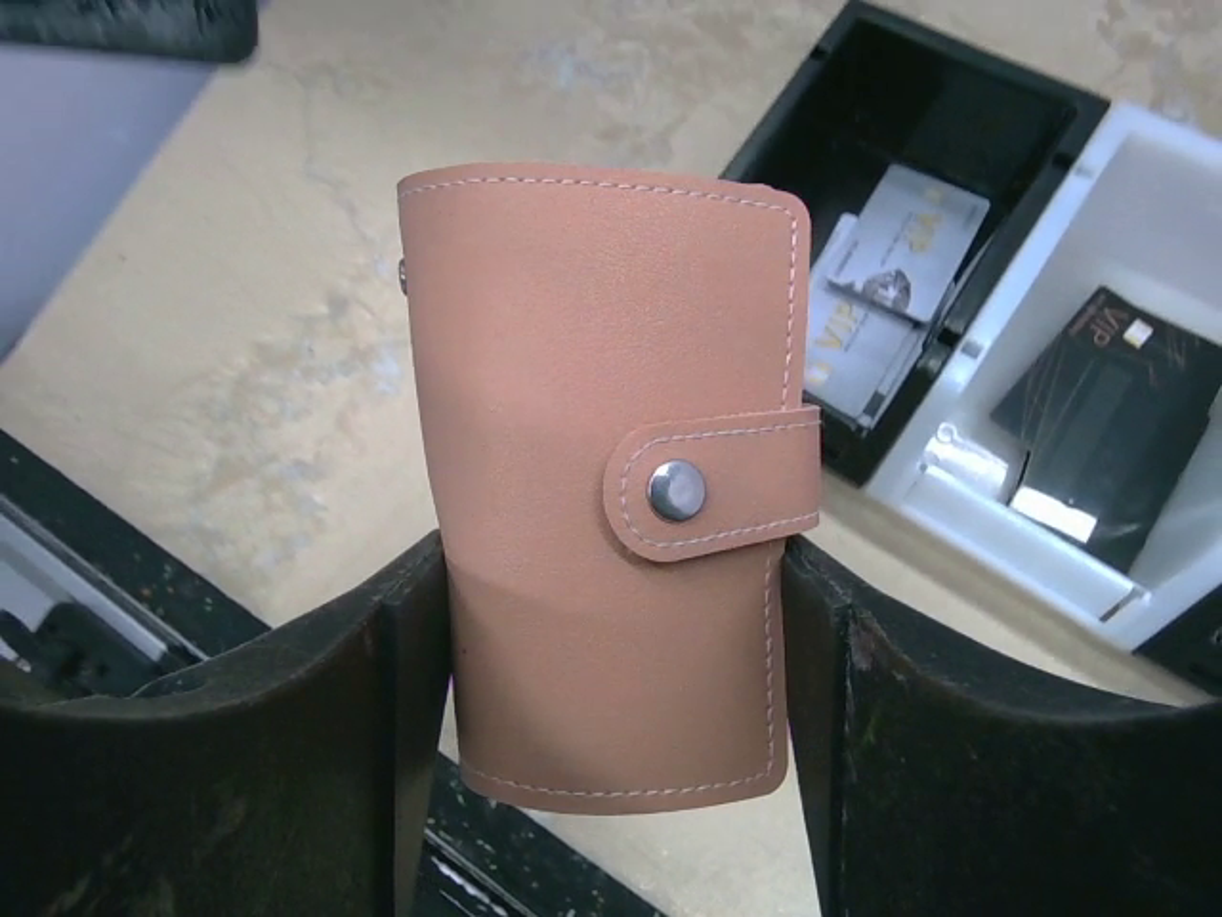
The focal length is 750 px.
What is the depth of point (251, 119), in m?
0.48
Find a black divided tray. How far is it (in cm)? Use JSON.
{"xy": [888, 90], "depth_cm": 35.4}
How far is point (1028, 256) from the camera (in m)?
0.29
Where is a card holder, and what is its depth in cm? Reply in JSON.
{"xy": [608, 316], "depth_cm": 11.8}
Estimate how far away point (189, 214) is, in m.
0.47
